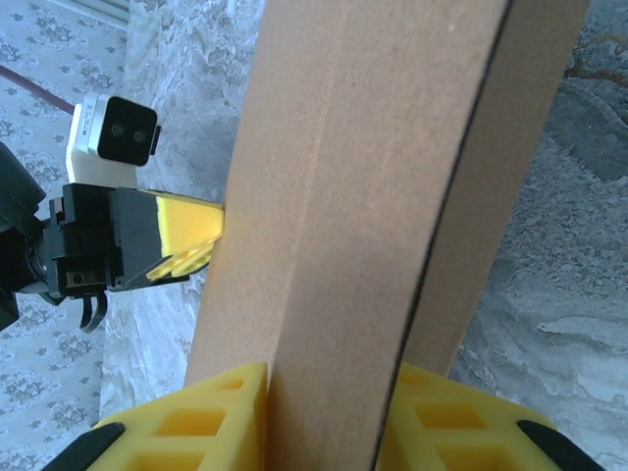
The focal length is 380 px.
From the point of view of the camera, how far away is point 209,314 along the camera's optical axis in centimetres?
24.2

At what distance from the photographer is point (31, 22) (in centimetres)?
59.9

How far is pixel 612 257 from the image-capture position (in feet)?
0.410

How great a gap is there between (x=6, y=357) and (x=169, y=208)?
57.4 centimetres

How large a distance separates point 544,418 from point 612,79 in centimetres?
12.2

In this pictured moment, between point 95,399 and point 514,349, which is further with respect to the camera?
point 95,399

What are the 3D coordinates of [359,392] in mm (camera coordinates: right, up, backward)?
(7, -25, -60)

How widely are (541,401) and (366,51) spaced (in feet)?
0.454

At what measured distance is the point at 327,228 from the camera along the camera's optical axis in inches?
2.82

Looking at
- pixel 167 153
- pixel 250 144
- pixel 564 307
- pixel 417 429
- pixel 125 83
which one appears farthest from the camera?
pixel 125 83

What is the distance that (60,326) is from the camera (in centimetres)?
62.9

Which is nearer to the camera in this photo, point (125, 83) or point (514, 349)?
point (514, 349)

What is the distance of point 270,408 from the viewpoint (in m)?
0.082

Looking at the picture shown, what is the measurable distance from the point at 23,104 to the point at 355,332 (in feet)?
2.428

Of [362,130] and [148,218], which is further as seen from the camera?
[148,218]

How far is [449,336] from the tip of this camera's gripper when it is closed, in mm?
54

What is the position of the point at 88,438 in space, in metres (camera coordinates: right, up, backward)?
(-0.037, -0.033, -0.061)

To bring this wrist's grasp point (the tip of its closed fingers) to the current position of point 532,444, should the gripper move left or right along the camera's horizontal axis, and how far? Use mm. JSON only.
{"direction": "right", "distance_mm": 31}

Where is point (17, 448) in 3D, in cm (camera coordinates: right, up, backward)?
(-46.7, -33.4, -59.6)

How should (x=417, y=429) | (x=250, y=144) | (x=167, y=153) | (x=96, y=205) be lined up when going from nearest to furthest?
(x=417, y=429) → (x=250, y=144) → (x=96, y=205) → (x=167, y=153)

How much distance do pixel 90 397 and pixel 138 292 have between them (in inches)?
12.29

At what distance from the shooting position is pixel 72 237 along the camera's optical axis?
0.751 feet

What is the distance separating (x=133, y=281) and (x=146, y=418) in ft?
0.607

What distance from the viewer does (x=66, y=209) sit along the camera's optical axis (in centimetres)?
23.1

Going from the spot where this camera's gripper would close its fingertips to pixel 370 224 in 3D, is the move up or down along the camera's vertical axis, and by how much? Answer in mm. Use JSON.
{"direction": "up", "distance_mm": 37}

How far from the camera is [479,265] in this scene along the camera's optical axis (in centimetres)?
12.4

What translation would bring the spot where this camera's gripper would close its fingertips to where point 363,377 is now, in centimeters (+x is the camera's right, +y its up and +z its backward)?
(0.6, 1.3, 3.4)
